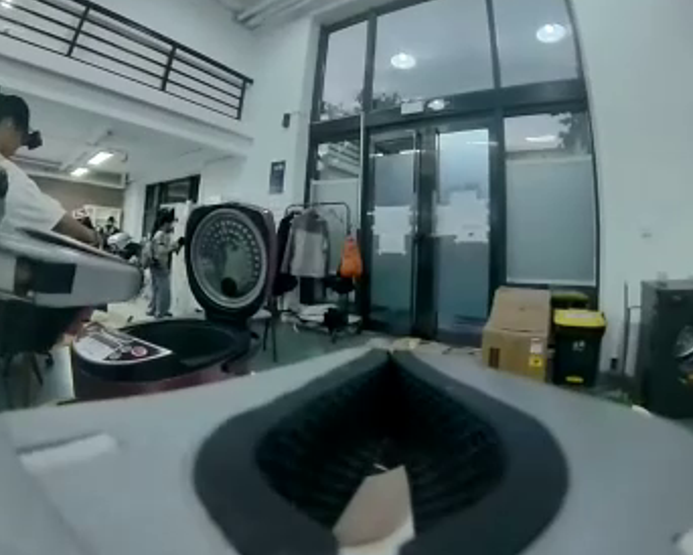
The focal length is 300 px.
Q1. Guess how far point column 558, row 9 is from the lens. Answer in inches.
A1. 78.1 inches

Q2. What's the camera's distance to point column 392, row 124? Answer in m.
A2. 3.268 metres

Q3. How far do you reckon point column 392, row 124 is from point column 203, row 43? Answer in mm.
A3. 3110 millimetres

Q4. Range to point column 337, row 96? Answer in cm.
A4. 372.3 centimetres

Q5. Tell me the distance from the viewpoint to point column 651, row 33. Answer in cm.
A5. 134.2 centimetres

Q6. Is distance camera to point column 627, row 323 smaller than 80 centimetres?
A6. No

